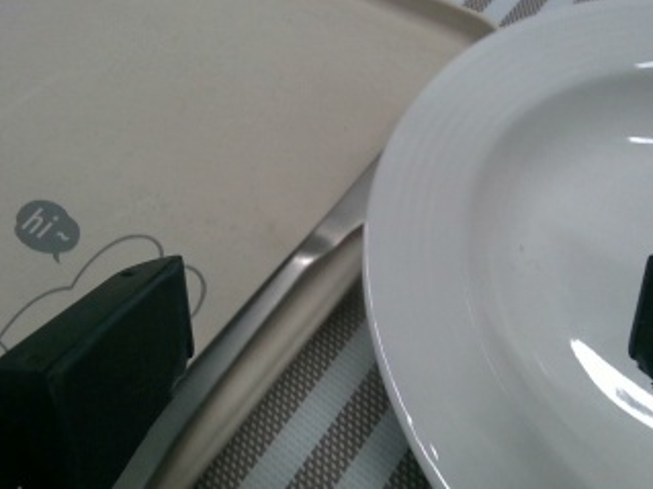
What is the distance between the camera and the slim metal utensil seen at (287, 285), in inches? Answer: 6.0
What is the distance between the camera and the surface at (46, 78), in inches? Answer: 8.4
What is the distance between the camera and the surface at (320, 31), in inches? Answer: 8.3
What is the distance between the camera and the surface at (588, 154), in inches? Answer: 6.0
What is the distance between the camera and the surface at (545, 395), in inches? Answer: 4.9
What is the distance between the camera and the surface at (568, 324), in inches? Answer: 5.2
